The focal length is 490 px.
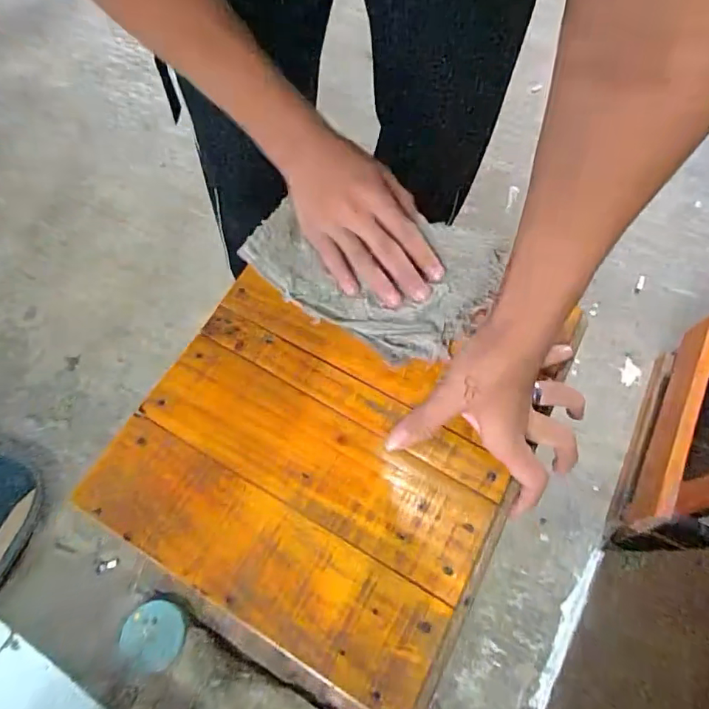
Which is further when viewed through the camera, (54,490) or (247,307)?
(54,490)

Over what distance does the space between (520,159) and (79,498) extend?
1012 millimetres

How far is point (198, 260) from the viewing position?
107.5 cm

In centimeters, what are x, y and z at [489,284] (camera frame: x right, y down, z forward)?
(11.1, -5.8, 40.7)

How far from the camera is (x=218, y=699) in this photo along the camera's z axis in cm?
66.5

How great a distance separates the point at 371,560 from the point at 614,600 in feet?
1.845

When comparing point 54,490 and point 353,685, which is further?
point 54,490

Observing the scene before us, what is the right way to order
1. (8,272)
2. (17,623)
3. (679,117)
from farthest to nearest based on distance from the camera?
(8,272) → (17,623) → (679,117)

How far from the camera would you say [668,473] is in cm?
65.5

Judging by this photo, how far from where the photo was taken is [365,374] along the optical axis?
39.1cm

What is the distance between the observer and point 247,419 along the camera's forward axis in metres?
0.374

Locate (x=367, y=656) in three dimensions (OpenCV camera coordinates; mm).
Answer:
(8, 188, 308)

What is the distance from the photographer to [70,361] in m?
0.932

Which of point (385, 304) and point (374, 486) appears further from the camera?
point (385, 304)

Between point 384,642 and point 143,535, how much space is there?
0.176 m

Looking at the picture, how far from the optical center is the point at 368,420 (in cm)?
37.3

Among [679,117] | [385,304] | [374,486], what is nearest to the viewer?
[679,117]

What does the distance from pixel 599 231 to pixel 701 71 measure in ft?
0.240

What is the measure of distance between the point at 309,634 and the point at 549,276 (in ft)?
0.852

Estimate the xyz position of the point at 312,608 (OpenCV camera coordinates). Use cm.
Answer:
(-2.7, 16.5, 31.9)

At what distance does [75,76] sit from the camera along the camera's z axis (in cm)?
125.4

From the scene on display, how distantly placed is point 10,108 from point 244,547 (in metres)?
1.425

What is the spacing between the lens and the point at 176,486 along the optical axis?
1.163ft
